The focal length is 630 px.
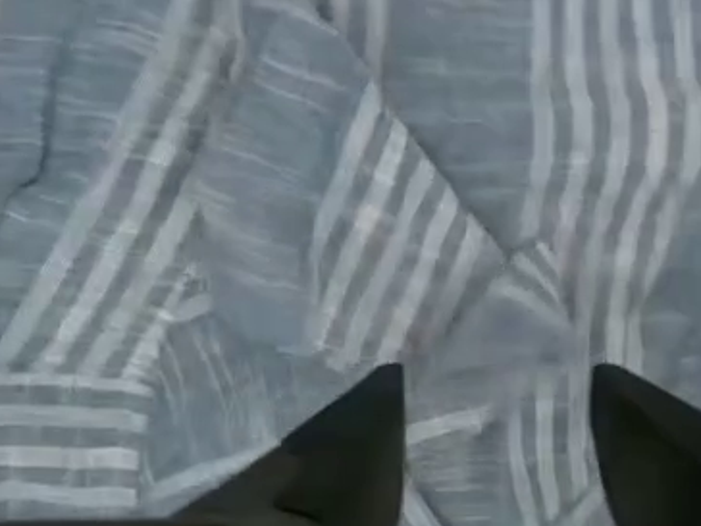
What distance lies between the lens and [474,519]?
279 mm

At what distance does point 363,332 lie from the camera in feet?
0.901

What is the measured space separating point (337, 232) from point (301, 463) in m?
0.206

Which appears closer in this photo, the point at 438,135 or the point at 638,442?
the point at 638,442

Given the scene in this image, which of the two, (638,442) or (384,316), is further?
(384,316)

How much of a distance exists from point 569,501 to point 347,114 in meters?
0.208

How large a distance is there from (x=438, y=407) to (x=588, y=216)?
4.31 inches

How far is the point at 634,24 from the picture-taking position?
0.268m

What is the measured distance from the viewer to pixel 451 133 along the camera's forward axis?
27.2 cm

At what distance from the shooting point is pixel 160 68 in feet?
0.893

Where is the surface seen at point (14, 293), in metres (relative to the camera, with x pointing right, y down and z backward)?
(-0.131, 0.013, -0.266)

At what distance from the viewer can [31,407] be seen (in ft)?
0.914

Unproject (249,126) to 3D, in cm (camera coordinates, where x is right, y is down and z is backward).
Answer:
(-4.1, -5.8, -27.4)

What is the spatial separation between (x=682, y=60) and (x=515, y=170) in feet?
0.299

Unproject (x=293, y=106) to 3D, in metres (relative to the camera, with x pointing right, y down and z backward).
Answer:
(-0.023, -0.066, -0.274)

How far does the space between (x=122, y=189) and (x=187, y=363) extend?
0.251 feet

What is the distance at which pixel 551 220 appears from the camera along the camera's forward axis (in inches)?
10.69

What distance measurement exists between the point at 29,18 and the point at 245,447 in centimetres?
19.8

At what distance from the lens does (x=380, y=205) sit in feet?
0.896

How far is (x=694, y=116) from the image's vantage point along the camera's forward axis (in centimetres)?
25.8
